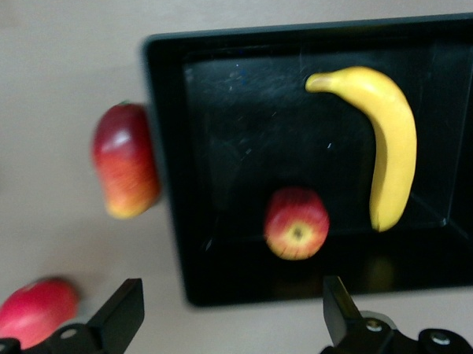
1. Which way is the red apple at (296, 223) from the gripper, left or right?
Right
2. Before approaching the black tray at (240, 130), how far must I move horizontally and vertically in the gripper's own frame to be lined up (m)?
Left 0.005 metres, up 0.089 metres
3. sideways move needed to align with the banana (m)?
Right 0.118 metres
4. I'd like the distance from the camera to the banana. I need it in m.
0.287 metres
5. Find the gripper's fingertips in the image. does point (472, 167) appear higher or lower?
Higher
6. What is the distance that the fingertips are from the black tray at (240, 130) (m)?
0.200 metres
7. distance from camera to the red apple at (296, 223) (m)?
0.300 metres
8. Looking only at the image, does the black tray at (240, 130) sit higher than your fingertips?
Yes
